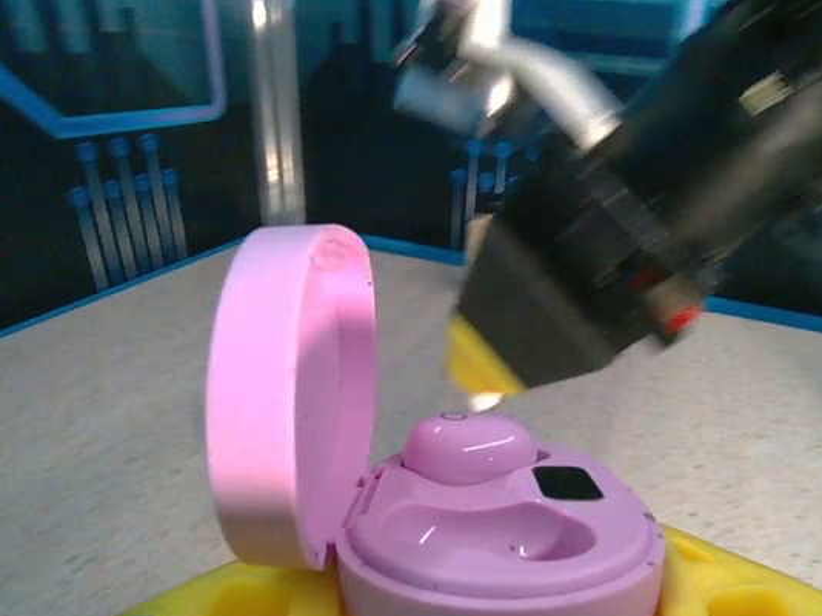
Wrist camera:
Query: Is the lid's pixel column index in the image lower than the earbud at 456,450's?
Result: Yes
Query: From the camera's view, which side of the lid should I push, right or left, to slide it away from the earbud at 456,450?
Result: Right
